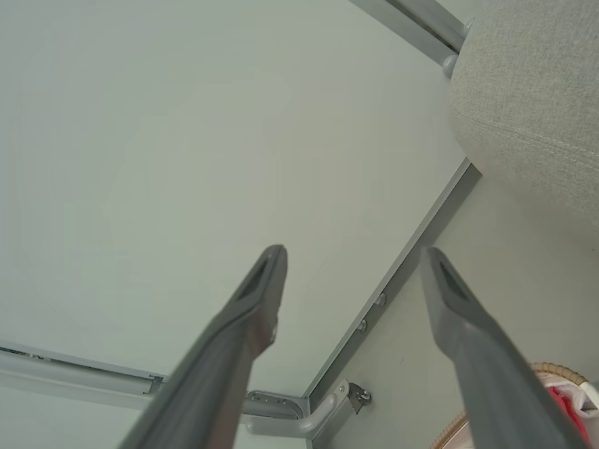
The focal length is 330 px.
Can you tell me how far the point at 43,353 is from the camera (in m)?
0.822

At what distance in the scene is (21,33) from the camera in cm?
53.3

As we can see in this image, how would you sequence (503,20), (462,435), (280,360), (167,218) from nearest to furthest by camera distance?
(503,20) → (462,435) → (167,218) → (280,360)

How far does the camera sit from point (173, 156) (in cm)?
62.7

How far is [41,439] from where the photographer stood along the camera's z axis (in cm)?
69.5

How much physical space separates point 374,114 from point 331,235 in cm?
25.0

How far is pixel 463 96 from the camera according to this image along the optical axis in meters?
0.312

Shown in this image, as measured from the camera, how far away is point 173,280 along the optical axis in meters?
0.745

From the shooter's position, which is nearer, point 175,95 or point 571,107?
point 571,107

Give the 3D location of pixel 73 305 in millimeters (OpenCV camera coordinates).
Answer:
(-475, 172, 759)

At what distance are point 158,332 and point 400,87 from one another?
2.392 feet

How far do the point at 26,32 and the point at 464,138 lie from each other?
613 mm

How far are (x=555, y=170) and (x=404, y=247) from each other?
1.746 ft

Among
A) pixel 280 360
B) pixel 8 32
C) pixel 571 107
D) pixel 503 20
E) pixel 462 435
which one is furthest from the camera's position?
pixel 280 360

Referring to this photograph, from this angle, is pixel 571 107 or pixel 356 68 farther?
pixel 356 68

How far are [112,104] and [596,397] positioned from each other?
2.361 ft

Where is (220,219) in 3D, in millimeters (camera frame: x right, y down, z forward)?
(-151, -8, 687)

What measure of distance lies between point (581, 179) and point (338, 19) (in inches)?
17.87

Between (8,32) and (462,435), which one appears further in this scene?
(8,32)

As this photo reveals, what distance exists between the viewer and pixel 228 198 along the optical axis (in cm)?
66.7

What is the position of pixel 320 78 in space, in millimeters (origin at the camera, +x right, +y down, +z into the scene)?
(36, -235, 571)

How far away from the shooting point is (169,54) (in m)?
0.556

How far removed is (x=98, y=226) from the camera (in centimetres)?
67.9
